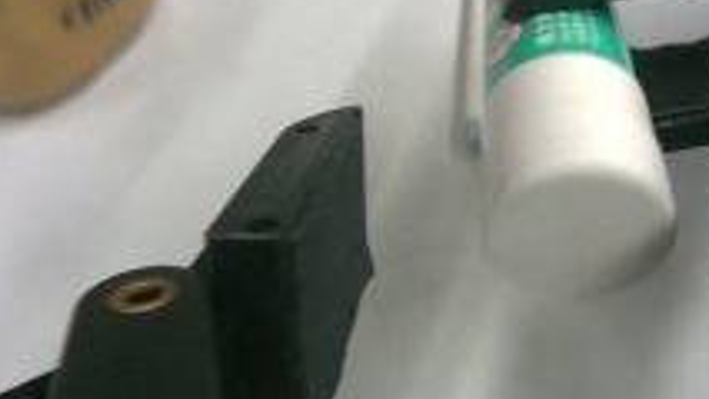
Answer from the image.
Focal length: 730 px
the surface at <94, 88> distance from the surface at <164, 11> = 39 mm
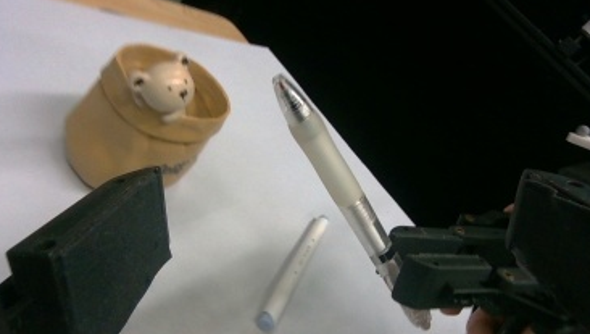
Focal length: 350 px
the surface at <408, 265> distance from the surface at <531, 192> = 75 mm
